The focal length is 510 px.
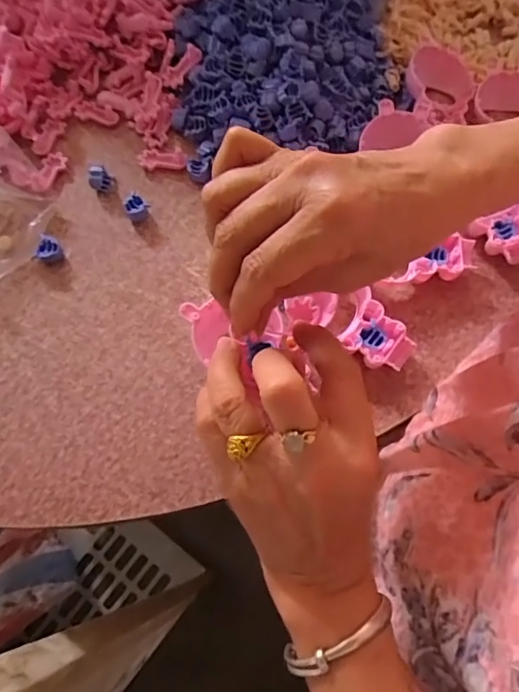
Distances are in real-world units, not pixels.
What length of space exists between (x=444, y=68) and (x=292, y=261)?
1.122ft

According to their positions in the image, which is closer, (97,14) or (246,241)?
(246,241)

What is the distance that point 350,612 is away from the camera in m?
0.246

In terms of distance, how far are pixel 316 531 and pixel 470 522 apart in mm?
92

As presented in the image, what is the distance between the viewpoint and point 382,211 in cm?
21.5

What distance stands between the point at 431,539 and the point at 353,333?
0.454ft

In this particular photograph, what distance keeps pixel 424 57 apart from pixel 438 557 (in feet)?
1.305

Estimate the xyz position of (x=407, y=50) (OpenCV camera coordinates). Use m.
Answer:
(0.136, -0.272, 0.468)

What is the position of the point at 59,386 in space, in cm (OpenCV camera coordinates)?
(-13.9, 2.8, 35.3)

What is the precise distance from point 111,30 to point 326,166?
377 mm

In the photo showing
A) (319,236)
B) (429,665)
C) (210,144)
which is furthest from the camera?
(210,144)

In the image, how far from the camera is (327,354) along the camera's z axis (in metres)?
0.245

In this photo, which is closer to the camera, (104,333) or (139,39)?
(104,333)

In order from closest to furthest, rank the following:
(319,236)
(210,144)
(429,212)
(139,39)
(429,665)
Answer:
1. (319,236)
2. (429,212)
3. (429,665)
4. (210,144)
5. (139,39)

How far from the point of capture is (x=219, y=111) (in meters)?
0.420

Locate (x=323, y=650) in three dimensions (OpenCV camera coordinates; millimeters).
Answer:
(30, 144, 239)

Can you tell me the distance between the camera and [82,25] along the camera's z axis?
44.2 centimetres

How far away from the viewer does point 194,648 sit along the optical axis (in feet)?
3.201

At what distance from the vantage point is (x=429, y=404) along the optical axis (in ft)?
1.067

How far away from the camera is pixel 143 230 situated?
15.88 inches

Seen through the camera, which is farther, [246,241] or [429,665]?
[429,665]

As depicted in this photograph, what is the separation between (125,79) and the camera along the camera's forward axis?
0.459 metres

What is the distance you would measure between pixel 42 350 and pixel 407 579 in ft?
0.937
